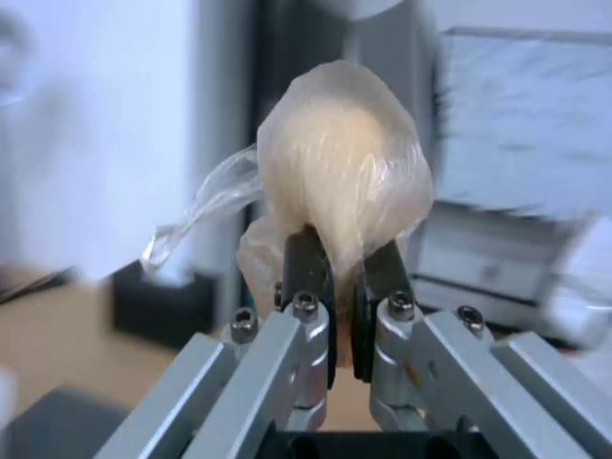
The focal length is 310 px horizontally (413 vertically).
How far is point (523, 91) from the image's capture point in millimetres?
2294

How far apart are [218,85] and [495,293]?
2.83m

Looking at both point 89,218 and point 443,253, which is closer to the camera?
point 89,218

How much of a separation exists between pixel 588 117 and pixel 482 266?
1.11 metres

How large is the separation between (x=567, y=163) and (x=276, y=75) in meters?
2.58

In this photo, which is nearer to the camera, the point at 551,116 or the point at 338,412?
the point at 338,412

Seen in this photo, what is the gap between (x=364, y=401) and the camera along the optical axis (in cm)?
60.4

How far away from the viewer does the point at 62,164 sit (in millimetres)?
771

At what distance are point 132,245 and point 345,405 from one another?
575mm

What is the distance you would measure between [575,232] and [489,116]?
850mm

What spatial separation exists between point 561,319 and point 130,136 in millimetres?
2204

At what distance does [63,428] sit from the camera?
464 mm

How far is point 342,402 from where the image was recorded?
59.8cm

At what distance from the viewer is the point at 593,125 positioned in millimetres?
2251

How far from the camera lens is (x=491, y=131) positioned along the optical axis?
2.38 metres

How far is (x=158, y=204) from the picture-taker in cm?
72.6

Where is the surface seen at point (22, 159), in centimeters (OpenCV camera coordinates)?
(-72.8, -12.4, 79.7)

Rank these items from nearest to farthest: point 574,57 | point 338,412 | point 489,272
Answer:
1. point 338,412
2. point 574,57
3. point 489,272

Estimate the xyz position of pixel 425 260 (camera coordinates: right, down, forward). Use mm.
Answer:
(1093, 244, 2838)

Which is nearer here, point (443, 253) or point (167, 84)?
point (167, 84)

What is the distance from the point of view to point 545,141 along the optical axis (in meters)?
2.32

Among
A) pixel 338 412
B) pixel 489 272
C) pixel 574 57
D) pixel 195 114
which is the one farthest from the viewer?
pixel 489 272

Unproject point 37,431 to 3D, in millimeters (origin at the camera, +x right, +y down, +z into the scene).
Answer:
(-393, 229, 454)
